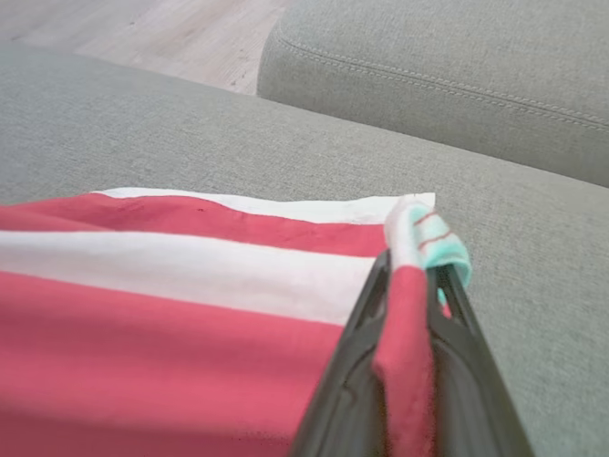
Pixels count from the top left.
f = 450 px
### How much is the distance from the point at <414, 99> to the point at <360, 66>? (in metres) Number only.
0.062

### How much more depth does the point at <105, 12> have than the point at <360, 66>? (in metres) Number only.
0.863

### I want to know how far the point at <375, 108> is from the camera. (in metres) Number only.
0.421

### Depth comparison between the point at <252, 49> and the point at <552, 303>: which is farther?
point at <252, 49>

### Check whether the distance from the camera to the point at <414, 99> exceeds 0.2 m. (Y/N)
Y

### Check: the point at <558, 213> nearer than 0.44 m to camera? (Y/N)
Y

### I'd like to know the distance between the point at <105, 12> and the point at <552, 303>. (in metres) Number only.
1.388

